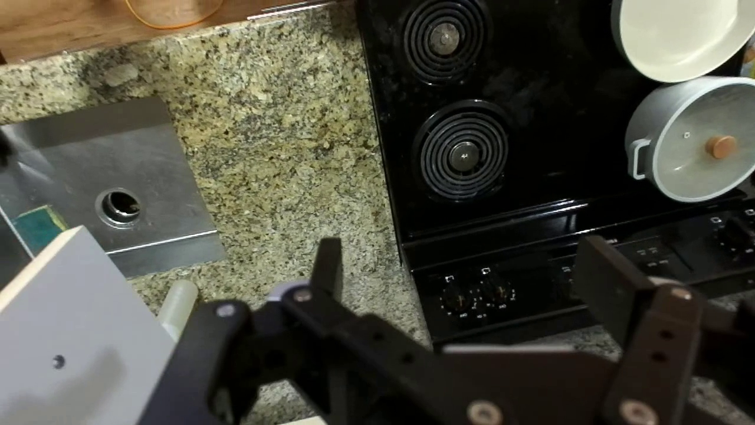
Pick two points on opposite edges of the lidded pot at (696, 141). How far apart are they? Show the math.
True size ~ 24.0 cm
Edges: (689, 81), (689, 202)
Size in the image = 202 - 81 = 121 px
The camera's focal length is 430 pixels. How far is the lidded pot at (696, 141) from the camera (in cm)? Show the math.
Distance = focal length * true size / size in the image = 430 * 24.0 / 121 = 85.3 cm
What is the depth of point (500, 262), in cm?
87.9
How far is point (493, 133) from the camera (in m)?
0.89
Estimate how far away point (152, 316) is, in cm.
34.8
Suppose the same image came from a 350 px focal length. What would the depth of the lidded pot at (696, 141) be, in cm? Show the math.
Distance = focal length * true size / size in the image = 350 * 24.0 / 121 = 69.4 cm
